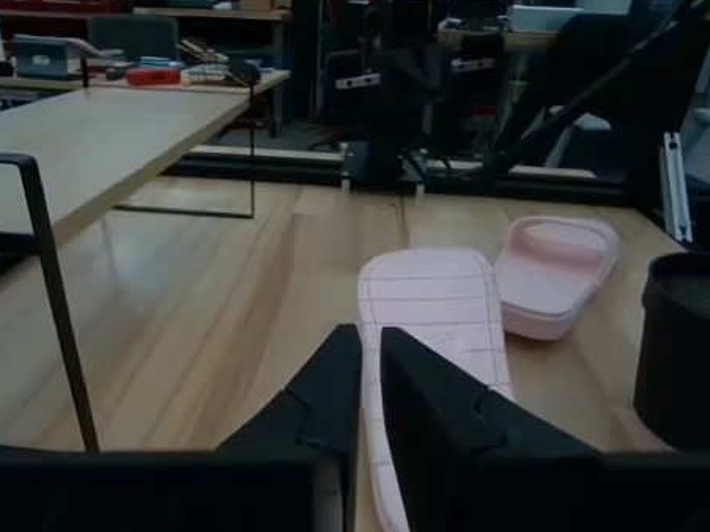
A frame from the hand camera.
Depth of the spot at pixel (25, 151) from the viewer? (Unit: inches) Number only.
12.7
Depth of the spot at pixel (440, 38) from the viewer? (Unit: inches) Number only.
21.7
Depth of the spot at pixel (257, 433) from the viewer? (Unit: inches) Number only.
2.4
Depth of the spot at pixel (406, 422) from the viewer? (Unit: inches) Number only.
3.3
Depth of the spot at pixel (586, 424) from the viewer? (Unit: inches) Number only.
13.7
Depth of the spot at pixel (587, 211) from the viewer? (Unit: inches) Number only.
28.7
